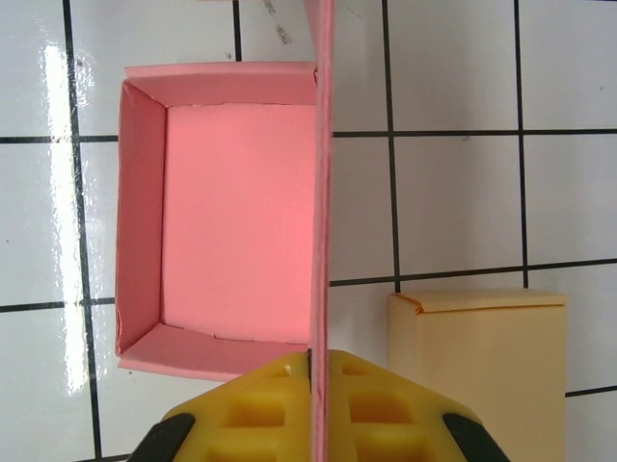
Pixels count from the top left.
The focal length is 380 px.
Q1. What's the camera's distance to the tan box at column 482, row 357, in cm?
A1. 23.0

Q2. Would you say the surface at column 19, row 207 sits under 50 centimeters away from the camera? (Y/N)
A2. Y

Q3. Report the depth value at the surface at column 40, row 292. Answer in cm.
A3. 22.7

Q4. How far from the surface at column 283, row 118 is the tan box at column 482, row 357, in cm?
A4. 18.9

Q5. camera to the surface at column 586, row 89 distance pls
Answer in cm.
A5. 28.3

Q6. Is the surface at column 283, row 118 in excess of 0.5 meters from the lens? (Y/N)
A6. N

